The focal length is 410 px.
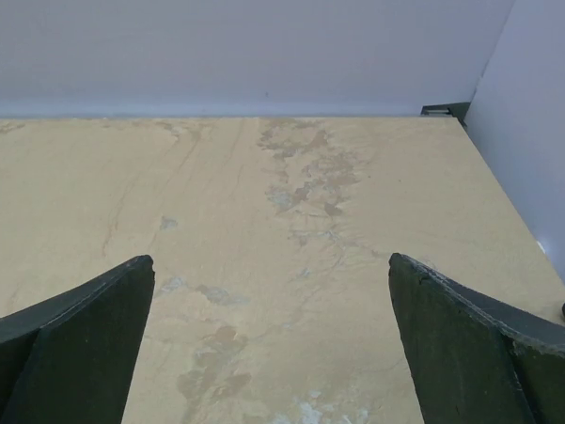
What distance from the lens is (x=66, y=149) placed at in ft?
1.472

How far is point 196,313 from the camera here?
0.310 metres

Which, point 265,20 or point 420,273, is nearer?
point 420,273

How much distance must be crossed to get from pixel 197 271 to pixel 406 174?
243 millimetres

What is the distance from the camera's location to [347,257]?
0.354 metres

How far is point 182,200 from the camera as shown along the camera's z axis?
15.64 inches

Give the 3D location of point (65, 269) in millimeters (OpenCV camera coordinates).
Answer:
(-181, 48, 334)

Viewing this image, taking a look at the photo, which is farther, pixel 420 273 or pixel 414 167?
pixel 414 167

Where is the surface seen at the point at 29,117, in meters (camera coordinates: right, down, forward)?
(-0.328, -0.122, 0.518)

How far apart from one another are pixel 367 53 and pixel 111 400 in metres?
0.480

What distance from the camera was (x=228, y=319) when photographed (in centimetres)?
30.7

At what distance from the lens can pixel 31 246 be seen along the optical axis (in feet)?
1.144

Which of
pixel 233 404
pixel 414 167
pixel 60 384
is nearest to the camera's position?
pixel 60 384

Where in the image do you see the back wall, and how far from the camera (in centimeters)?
(271, 54), 49.0 centimeters

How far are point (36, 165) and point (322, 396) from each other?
37.2 cm

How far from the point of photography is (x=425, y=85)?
528mm

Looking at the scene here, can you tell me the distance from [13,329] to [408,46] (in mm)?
511

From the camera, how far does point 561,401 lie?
0.200 ft
